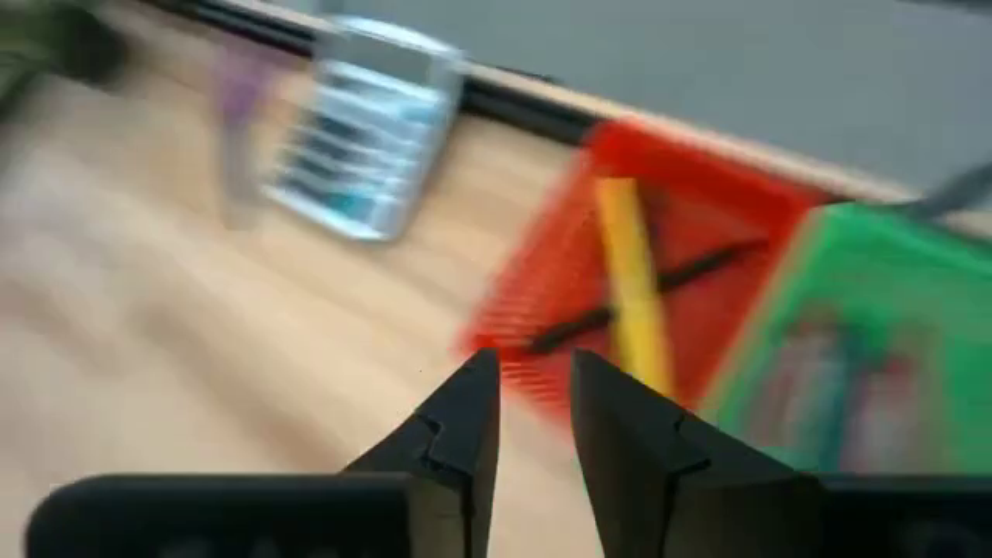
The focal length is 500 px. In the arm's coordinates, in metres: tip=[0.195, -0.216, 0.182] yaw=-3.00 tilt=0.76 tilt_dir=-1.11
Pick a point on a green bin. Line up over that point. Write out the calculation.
Green bin: pixel (884, 357)
Spot straight below the gripper: (608, 427)
Offset right in the image ≈ 0.139 m
Offset up in the image ≈ 0.030 m
Image right, in the arm's axes = (cos(yaw), sin(yaw)) = (cos(-3.00), sin(-3.00)) = (-0.990, -0.141)
Image up, in the arm's axes = (-sin(yaw), cos(yaw)) = (0.141, -0.990)
Move = offset right · image right + offset up · image up = 0.139 · (-0.990, -0.141) + 0.030 · (0.141, -0.990) = (-0.133, -0.049) m
Target = tip + move = (0.195, -0.216) + (-0.133, -0.049) = (0.062, -0.265) m
Distance to move = √((-0.133)² + (-0.049)²) = 0.142 m
Lined up before the move (within 0.02 m)? 0.142 ≥ 0.02, so no
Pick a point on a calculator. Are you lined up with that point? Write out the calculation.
Calculator: pixel (365, 124)
Spot straight below the gripper: (608, 427)
Offset right in the image ≈ -0.156 m
Offset up in the image ≈ 0.215 m
Image right, in the arm's axes = (cos(yaw), sin(yaw)) = (cos(-3.00), sin(-3.00)) = (-0.990, -0.141)
Image up, in the arm's axes = (-sin(yaw), cos(yaw)) = (0.141, -0.990)
Move = offset right · image right + offset up · image up = -0.156 · (-0.990, -0.141) + 0.215 · (0.141, -0.990) = (0.185, -0.191) m
Target = tip + move = (0.195, -0.216) + (0.185, -0.191) = (0.380, -0.407) m
Distance to move = √(0.185² + (-0.191)²) = 0.266 m
Lined up (within 0.02 m)? 0.266 ≥ 0.02, so no
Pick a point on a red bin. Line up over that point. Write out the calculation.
Red bin: pixel (651, 264)
Spot straight below the gripper: (608, 427)
Offset right in the image ≈ 0.033 m
Offset up in the image ≈ 0.087 m
Image right, in the arm's axes = (cos(yaw), sin(yaw)) = (cos(-3.00), sin(-3.00)) = (-0.990, -0.141)
Image up, in the arm's axes = (-sin(yaw), cos(yaw)) = (0.141, -0.990)
Move = offset right · image right + offset up · image up = 0.033 · (-0.990, -0.141) + 0.087 · (0.141, -0.990) = (-0.020, -0.091) m
Target = tip + move = (0.195, -0.216) + (-0.020, -0.091) = (0.175, -0.307) m
Distance to move = √((-0.020)² + (-0.091)²) = 0.093 m
Lined up before the move (within 0.02 m)? 0.093 ≥ 0.02, so no
